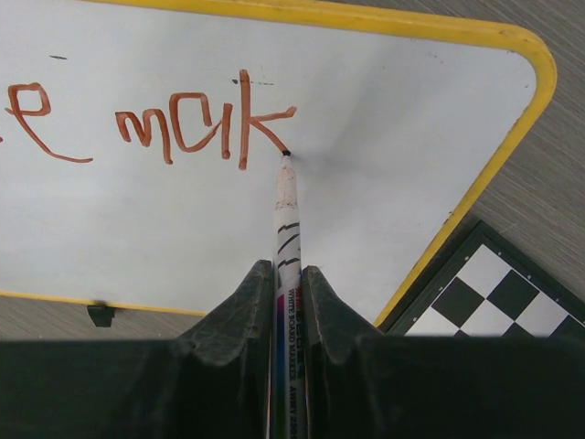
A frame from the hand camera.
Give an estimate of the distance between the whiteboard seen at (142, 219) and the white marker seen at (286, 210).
The distance is about 116 millimeters.
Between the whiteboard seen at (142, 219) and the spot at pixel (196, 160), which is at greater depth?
That would be the whiteboard seen at (142, 219).
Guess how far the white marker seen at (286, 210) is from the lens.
The camera is 149 millimeters from the white marker seen at (286, 210).
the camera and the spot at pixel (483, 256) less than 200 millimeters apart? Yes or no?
No.
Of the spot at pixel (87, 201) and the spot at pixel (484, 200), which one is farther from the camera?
The spot at pixel (484, 200), it's more distant.
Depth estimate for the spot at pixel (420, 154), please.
Around 162 millimeters.
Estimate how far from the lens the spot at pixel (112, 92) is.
Depth: 152 millimeters.
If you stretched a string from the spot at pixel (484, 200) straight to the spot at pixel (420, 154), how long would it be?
My estimate is 229 millimeters.
